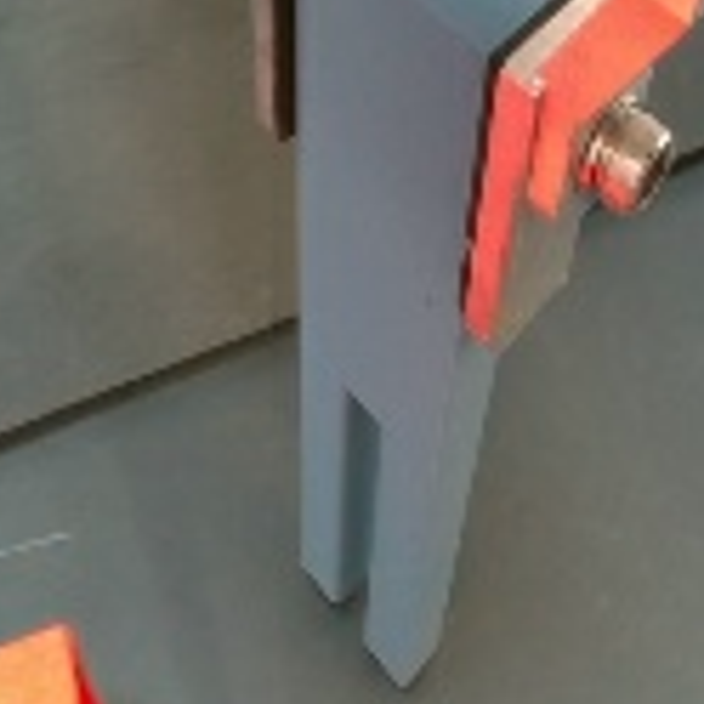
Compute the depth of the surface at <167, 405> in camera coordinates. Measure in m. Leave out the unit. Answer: 0.281
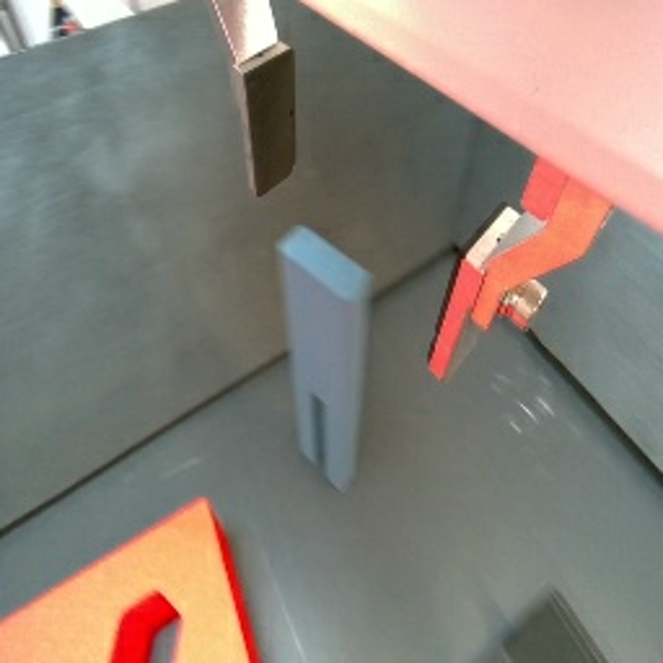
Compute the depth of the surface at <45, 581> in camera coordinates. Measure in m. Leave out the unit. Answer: 0.260
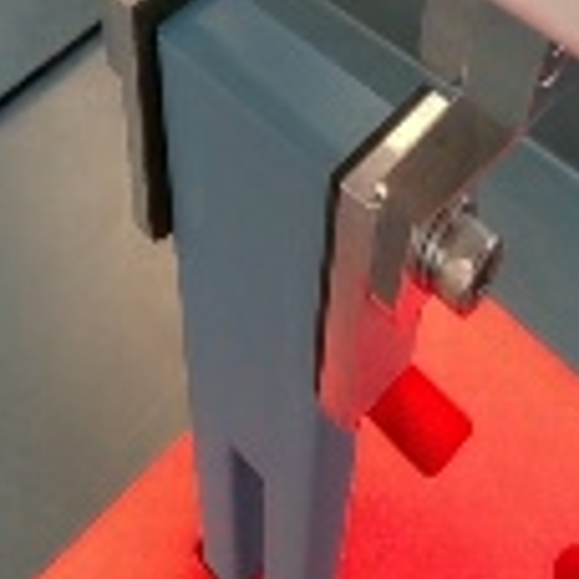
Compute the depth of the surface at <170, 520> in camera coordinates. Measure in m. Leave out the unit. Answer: 0.234
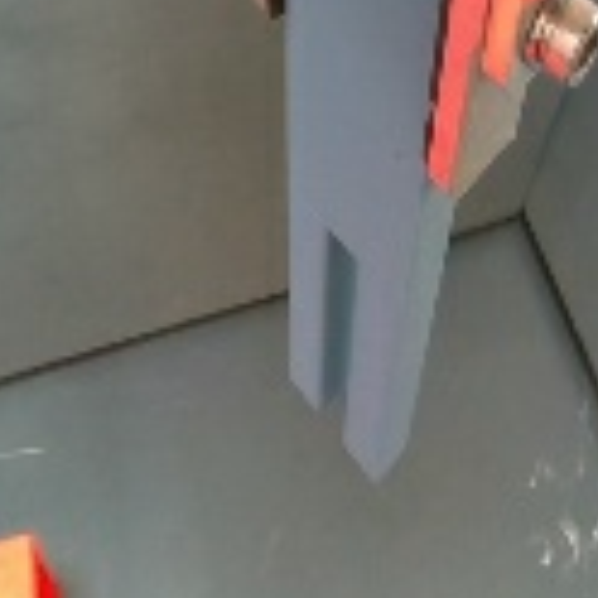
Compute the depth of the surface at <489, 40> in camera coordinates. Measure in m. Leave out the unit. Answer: 0.119
